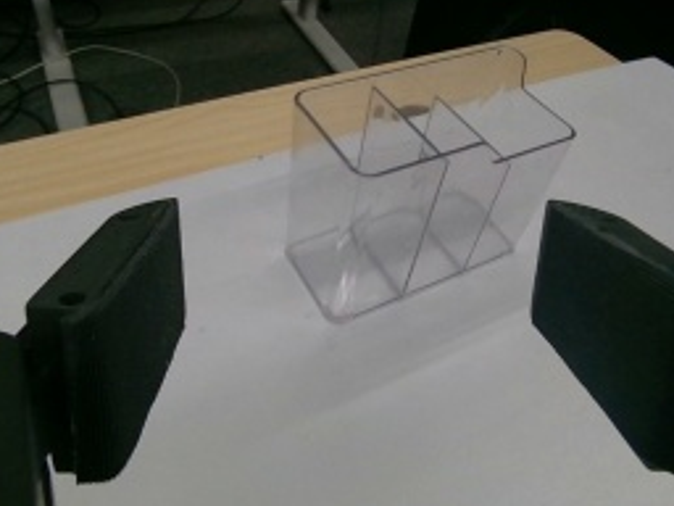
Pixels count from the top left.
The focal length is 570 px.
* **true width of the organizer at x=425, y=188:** 14 cm
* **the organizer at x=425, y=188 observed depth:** 24 cm
